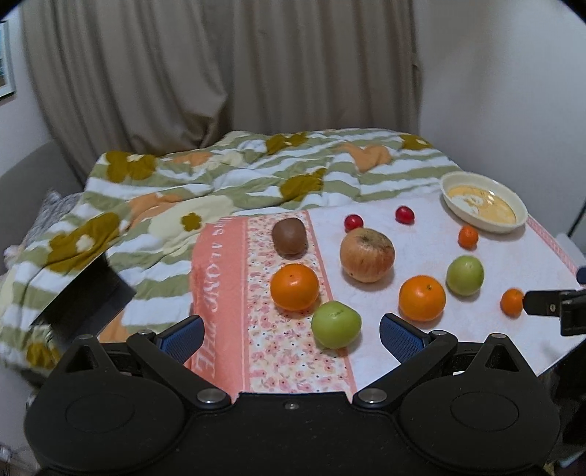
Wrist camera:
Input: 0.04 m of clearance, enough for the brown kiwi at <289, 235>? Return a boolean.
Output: False
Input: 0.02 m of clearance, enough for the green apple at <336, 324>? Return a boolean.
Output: False
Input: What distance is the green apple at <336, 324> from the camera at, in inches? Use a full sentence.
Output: The green apple at <336, 324> sits 10.6 in from the camera.
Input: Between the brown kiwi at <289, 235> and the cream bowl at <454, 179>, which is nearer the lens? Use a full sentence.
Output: Comparing the cream bowl at <454, 179> and the brown kiwi at <289, 235>, the smaller distance from the camera belongs to the brown kiwi.
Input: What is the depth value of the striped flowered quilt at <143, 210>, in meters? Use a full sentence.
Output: Measured from the camera, the striped flowered quilt at <143, 210> is 0.861 m away.
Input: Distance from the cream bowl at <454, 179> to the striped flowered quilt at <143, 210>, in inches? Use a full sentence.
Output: A string stretched from the striped flowered quilt at <143, 210> to the cream bowl at <454, 179> would measure 37.5 in.
